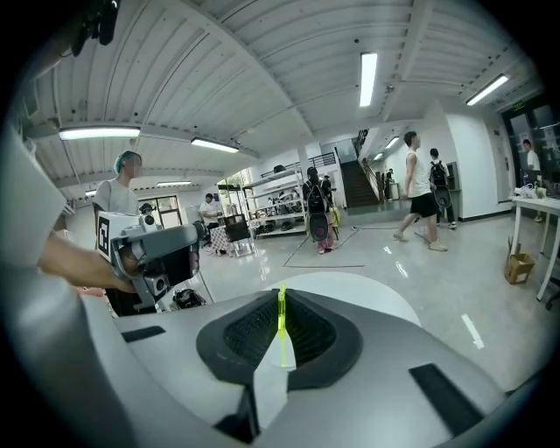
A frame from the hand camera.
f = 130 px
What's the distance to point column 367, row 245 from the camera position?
91.2 inches
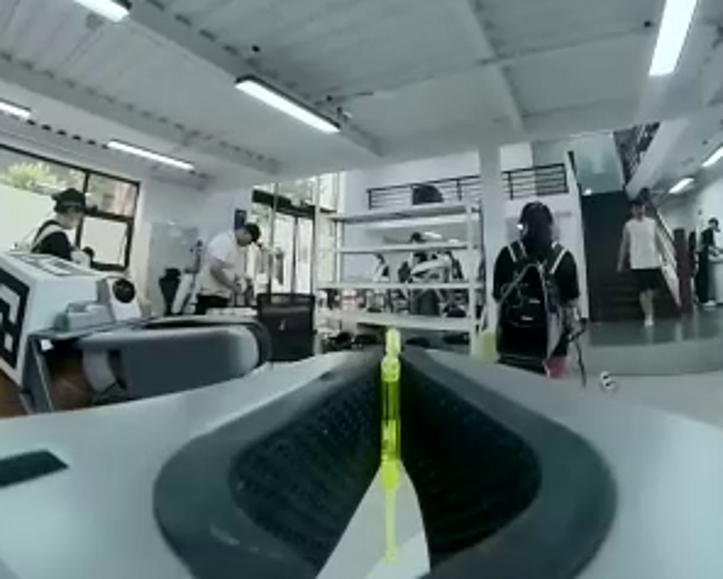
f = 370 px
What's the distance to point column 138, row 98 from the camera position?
133.0 inches
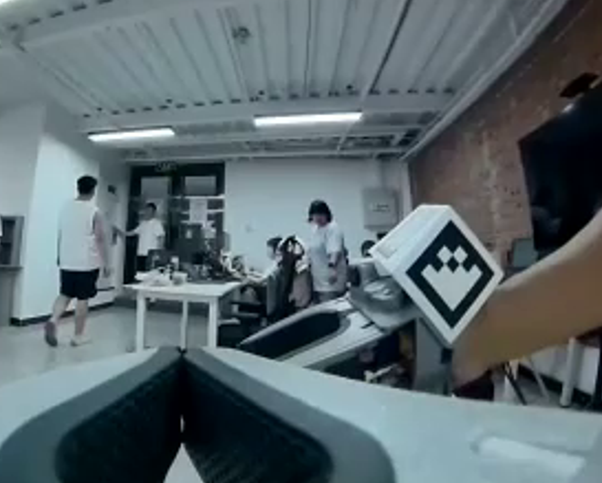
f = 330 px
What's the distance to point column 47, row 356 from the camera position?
94.4 inches
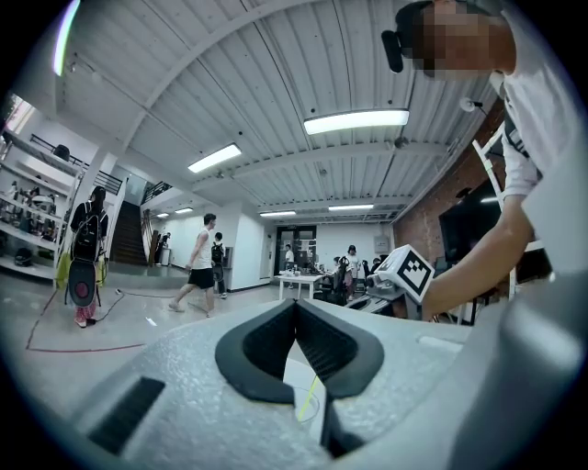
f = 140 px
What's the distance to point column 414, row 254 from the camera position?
7.3 inches
